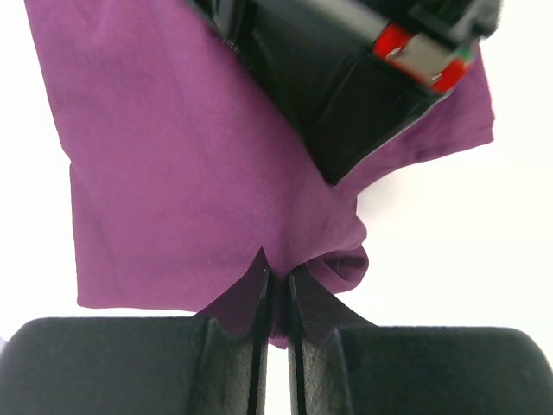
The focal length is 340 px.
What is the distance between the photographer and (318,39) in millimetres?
95

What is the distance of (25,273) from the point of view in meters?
0.436

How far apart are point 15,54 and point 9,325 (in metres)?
0.424

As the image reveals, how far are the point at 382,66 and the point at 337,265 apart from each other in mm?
94

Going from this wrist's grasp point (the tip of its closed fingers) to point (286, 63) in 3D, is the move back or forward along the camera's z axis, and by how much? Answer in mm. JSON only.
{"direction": "back", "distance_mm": 37}

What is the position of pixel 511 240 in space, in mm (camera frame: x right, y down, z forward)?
(120, 16, 175)

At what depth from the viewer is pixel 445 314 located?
20.3 centimetres

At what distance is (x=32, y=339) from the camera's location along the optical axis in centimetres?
3.3

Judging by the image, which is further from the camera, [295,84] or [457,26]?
[295,84]

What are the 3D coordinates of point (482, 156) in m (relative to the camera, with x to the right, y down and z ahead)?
(0.101, -0.027, 0.168)

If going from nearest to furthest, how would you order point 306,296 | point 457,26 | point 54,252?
point 457,26, point 306,296, point 54,252

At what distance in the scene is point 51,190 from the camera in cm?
34.7

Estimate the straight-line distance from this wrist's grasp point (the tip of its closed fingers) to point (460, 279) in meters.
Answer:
0.114

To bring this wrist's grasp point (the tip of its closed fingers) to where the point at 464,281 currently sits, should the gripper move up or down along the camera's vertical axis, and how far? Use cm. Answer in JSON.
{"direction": "down", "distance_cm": 2.0}

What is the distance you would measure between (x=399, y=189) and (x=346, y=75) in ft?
0.341

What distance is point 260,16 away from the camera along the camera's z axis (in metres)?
0.101

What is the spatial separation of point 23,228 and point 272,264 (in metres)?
0.414

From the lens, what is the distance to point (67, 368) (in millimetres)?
31

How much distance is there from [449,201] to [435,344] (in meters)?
0.169

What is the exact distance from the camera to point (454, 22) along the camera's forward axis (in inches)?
2.64

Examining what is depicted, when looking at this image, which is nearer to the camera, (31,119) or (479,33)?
(479,33)

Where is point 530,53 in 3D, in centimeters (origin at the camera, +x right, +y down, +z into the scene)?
(11.0, -7.0, 14.8)

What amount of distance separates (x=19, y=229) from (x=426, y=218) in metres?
0.455

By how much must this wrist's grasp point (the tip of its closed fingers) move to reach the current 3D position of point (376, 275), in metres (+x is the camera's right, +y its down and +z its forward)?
(0.061, 0.021, 0.066)

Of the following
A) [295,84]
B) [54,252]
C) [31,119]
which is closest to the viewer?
[295,84]

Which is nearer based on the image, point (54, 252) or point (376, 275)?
point (376, 275)

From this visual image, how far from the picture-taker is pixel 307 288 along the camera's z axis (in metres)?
0.099
